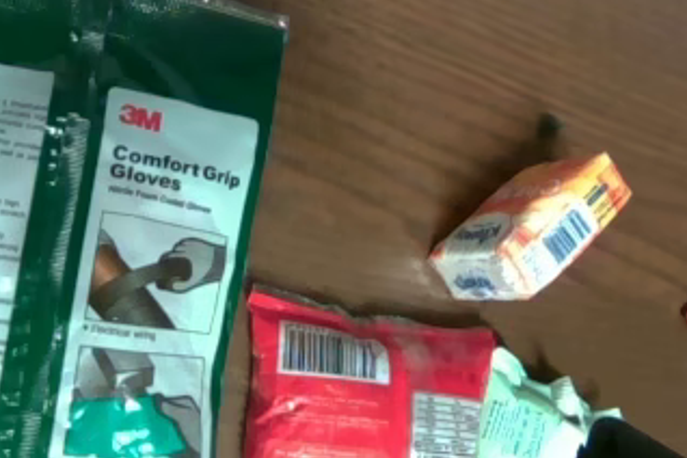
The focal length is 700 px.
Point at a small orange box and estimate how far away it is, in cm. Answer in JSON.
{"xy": [543, 217], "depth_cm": 28.0}
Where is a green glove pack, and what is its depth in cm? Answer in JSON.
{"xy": [78, 98], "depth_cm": 25.5}
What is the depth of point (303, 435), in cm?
26.0
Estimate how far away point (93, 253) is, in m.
0.25
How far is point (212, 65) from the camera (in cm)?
27.6
